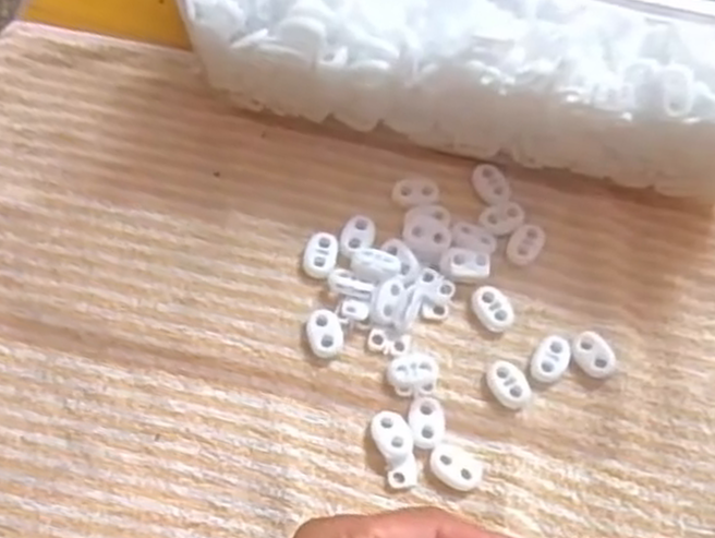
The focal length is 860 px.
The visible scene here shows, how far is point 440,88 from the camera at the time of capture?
375 mm

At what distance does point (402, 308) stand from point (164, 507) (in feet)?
0.441

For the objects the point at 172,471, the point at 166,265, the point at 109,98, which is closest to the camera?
the point at 172,471

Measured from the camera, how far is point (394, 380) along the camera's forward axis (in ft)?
1.218

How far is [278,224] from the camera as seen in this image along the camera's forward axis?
0.407 metres

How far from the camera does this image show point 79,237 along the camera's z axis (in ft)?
1.288

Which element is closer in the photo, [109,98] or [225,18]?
[225,18]

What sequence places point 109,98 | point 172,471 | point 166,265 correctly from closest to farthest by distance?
point 172,471
point 166,265
point 109,98

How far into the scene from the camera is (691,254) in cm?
41.6

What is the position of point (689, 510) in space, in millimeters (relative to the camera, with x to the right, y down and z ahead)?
(141, 103, 362)

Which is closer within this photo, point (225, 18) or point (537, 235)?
point (225, 18)

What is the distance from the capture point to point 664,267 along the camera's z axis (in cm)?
41.1

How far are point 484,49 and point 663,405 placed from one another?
0.571 ft

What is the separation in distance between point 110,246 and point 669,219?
26.9 cm

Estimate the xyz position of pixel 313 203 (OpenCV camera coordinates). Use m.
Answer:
(-0.022, -0.031, 0.414)

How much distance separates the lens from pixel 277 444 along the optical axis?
35.8cm

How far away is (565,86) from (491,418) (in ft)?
0.466

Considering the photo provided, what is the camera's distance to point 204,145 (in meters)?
0.424

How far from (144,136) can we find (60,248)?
0.236 ft

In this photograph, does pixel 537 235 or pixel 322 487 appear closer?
pixel 322 487

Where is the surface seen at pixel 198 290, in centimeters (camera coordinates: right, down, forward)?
(-7.2, 1.0, 38.5)

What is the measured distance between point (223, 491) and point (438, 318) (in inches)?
4.86

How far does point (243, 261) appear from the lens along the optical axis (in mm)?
396
